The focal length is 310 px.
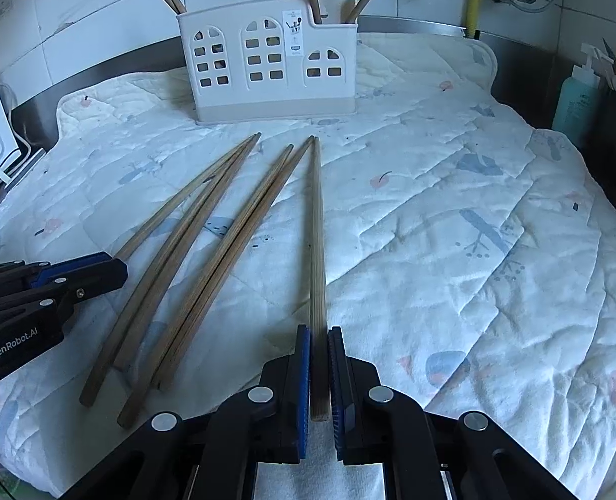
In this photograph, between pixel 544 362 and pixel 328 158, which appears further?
pixel 328 158

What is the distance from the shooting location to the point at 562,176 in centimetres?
21.7

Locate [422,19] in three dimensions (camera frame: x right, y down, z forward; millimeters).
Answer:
(177, -365, 364)

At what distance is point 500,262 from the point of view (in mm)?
153

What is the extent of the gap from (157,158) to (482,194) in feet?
0.976

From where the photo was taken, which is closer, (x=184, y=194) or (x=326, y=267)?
(x=326, y=267)

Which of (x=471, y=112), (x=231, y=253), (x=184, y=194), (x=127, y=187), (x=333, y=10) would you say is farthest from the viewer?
(x=471, y=112)

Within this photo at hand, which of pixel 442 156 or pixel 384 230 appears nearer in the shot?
pixel 384 230

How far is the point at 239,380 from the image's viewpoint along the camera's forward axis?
0.119 metres

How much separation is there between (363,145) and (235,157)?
0.113 metres

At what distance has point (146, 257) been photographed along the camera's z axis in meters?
0.178

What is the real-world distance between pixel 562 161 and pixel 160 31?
593 millimetres

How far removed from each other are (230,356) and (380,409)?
3.09 inches

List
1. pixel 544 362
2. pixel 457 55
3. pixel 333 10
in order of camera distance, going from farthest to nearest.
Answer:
pixel 457 55 > pixel 333 10 > pixel 544 362

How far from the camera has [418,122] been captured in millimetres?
299

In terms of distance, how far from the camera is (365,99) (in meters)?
0.356

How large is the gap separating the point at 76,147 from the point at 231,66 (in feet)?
0.956

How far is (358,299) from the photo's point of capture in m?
0.146

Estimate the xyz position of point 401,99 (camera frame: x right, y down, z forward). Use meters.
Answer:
(0.122, -0.199, 0.361)

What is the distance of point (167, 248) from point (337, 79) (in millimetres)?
244

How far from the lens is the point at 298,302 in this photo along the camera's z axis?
0.482 feet

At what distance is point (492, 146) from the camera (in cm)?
25.6

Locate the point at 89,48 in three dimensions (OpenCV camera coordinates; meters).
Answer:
(-0.401, -0.371, 0.367)
